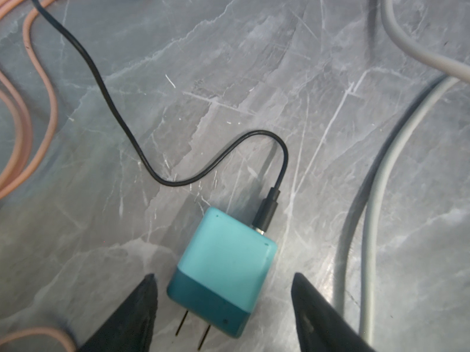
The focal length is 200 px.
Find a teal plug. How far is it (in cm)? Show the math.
Pixel: (225, 249)
Edges: (184, 251), (259, 292)
Size in the image = sqrt((259 - 184)**2 + (292 - 251)**2) = 85 px
Real size ~ 4.0 cm
Distance = focal length * real size / size in the image = 200 * 4.0 / 85 = 9.4 cm
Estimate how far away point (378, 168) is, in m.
0.127
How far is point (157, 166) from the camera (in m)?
0.128
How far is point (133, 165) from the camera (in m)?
0.128
